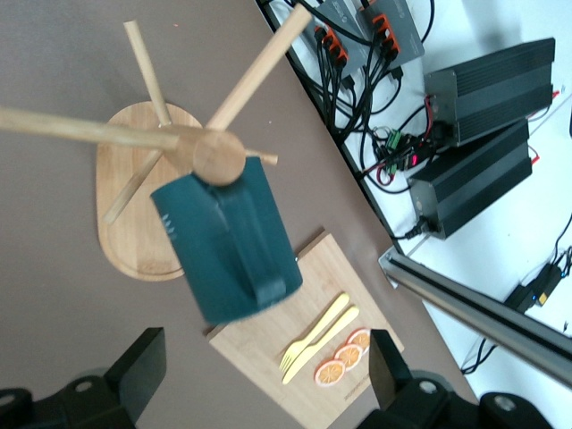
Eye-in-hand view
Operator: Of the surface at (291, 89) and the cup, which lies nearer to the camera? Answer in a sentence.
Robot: In the depth comparison of the surface at (291, 89) and the cup, the closer one is the cup.
